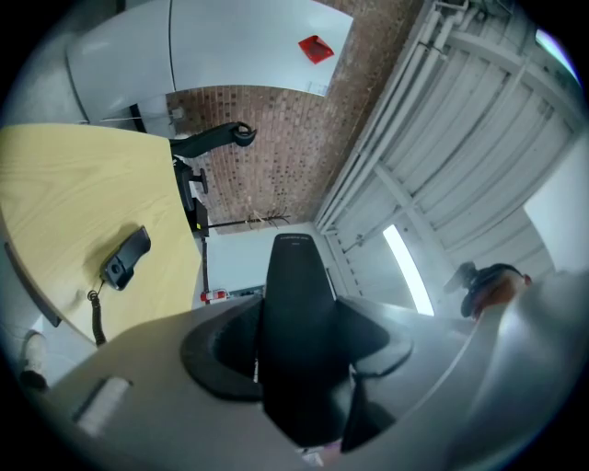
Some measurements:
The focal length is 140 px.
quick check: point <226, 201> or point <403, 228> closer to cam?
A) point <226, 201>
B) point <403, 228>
B
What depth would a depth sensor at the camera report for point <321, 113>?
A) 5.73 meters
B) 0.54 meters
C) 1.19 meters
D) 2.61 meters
C
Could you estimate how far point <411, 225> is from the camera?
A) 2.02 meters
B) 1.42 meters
B
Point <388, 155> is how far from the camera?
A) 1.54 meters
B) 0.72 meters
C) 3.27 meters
A
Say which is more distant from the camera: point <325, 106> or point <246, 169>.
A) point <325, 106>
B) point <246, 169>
B
